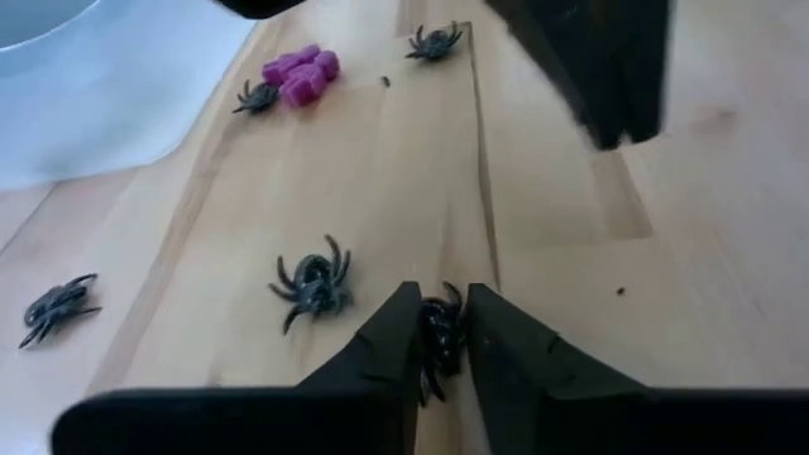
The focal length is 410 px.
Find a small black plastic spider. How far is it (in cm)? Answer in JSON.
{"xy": [431, 48], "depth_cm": 20.2}
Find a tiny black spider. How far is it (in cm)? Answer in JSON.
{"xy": [257, 99], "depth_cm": 21.4}
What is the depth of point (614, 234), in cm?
11.7
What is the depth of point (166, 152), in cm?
20.8
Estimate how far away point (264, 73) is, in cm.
22.1
